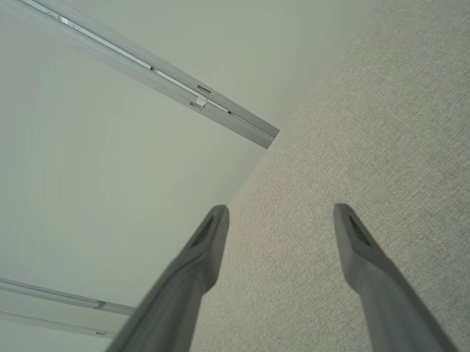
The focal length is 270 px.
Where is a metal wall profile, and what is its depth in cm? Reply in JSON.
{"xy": [49, 14], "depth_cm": 55.5}
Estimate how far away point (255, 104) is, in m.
0.745
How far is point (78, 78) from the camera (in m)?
0.641
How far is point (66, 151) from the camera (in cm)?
74.2
